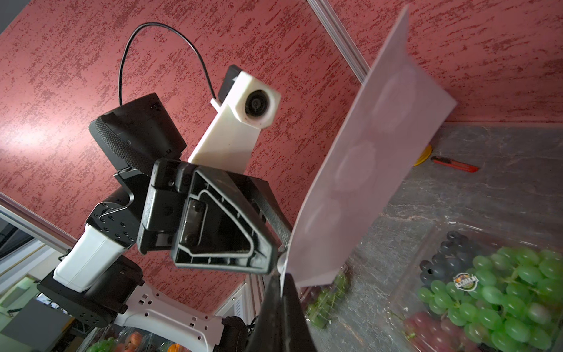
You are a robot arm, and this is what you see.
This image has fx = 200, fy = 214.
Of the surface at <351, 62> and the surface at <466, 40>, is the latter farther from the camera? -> No.
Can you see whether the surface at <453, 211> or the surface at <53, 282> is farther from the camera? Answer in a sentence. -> Between the surface at <53, 282> and the surface at <453, 211>, the one that lies farther from the camera is the surface at <453, 211>.
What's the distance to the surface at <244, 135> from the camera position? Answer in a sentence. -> The picture puts the surface at <244, 135> at a depth of 0.174 m.
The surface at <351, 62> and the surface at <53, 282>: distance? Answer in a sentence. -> The vector from the surface at <351, 62> to the surface at <53, 282> has a length of 0.858 m.
